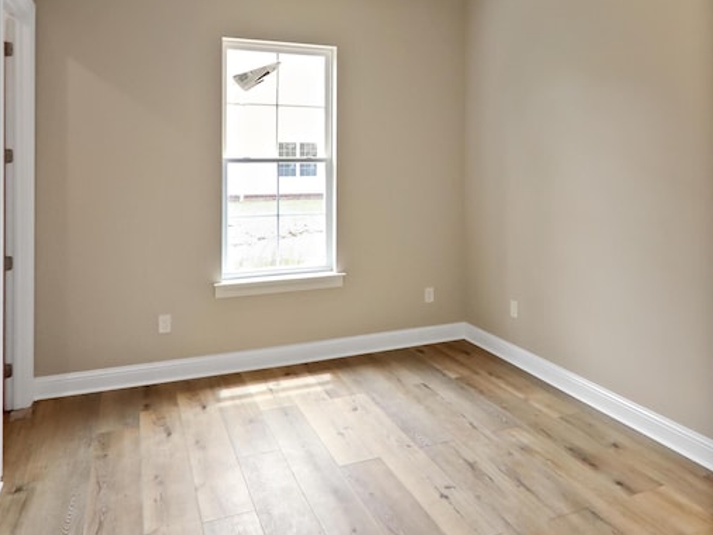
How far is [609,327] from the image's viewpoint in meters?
3.44

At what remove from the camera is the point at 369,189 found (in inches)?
176

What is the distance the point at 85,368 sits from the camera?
3802mm

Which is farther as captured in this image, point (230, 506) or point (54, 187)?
point (54, 187)

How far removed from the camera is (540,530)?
2.36 meters

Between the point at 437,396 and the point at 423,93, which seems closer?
the point at 437,396

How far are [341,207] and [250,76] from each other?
3.62ft

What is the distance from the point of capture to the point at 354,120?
14.4 feet

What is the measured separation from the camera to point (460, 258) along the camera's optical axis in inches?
191

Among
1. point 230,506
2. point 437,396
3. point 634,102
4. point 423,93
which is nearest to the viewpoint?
point 230,506

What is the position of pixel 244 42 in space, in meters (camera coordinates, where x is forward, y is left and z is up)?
(4.03, 0.75, 1.51)

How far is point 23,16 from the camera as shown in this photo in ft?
11.0

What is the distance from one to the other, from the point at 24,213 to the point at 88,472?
5.14 feet

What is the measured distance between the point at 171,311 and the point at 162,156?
101 centimetres

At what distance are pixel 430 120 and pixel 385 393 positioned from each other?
7.04 feet

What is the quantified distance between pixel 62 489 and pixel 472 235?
3.27 m

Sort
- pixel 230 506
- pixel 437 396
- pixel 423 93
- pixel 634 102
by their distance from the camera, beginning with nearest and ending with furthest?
pixel 230 506, pixel 634 102, pixel 437 396, pixel 423 93

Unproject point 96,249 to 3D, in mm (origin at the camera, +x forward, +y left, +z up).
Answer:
(3764, 1621, 110)

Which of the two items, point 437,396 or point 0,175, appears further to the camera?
point 437,396

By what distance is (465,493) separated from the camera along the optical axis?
2643 millimetres

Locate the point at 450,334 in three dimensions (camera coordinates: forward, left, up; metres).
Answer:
(4.86, -0.76, -0.54)

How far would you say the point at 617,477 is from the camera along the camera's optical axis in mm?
2752

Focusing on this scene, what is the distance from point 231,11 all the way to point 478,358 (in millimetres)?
2961
